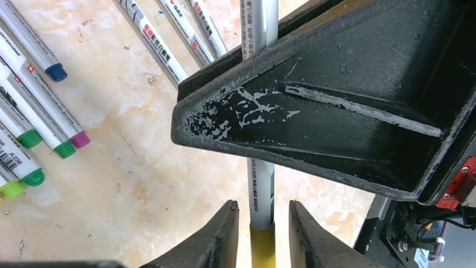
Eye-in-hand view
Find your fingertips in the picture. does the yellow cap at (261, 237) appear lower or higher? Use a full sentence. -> The yellow cap at (261, 237) is lower in the picture.
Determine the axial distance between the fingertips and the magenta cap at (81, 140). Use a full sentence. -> The approach-axis offset between the TCP and the magenta cap at (81, 140) is 0.056 meters.
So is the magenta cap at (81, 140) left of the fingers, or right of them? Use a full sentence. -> In the photo, the magenta cap at (81, 140) is found to the left of the gripper.
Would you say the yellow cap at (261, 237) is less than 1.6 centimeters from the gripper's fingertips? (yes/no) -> No
